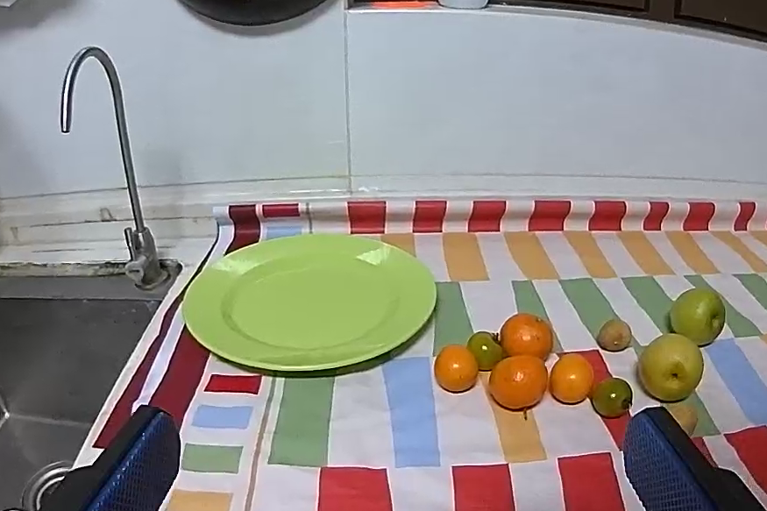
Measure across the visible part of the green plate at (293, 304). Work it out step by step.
Actual size ≈ 21.7 cm
Opposite edges: (183, 303), (434, 303)
Size in pixels = 434 - 183 = 251 px
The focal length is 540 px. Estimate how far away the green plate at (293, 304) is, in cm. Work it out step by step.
Distance from the camera = focal length × actual size / size in pixels = 540 × 21.7 / 251 = 46.7 cm
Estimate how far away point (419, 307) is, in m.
0.45
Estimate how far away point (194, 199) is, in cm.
59.6
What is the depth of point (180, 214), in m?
0.60
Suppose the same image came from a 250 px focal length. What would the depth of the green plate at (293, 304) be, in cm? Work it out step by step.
Distance from the camera = focal length × actual size / size in pixels = 250 × 21.7 / 251 = 21.6 cm
